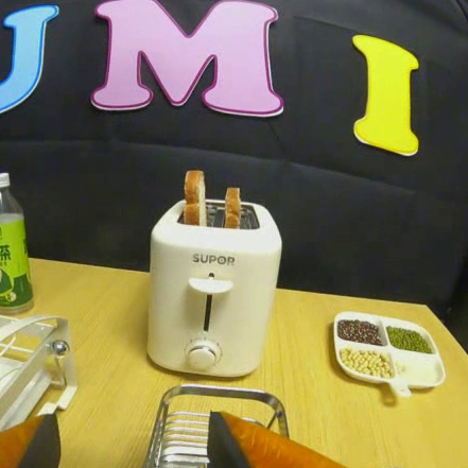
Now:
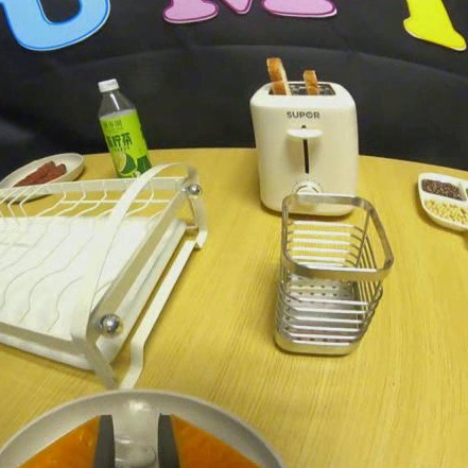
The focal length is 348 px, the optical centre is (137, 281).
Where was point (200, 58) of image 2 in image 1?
[114, 157]
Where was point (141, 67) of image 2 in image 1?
[50, 158]
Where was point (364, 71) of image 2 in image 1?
[294, 184]
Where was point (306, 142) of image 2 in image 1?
[210, 297]
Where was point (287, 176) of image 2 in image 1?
[181, 331]
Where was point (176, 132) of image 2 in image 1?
[71, 241]
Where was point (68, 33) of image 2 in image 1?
out of view
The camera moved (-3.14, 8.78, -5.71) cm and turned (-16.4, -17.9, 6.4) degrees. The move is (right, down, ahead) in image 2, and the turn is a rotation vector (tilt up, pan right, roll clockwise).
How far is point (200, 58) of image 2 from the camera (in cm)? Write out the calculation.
Same point in image 1: (114, 157)
Lens distortion: too large to triangulate
Estimated depth ≈ 54.3 cm
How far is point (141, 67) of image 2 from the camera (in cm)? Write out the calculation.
Same point in image 1: (50, 158)
Lens distortion: too large to triangulate
Estimated depth ≈ 59.8 cm
